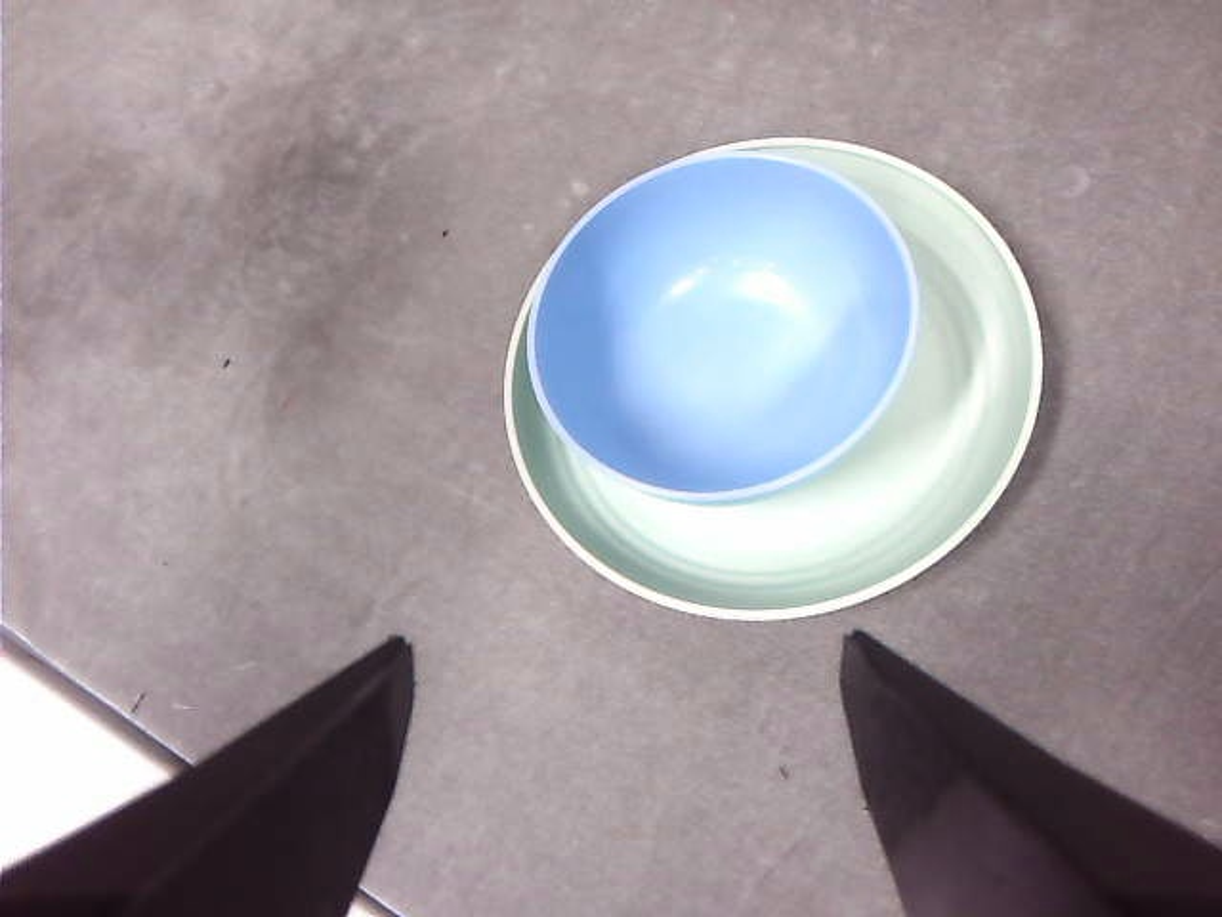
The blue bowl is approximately 138 millimetres in width.
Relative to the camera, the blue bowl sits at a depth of 371 millimetres.
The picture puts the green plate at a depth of 321 millimetres.
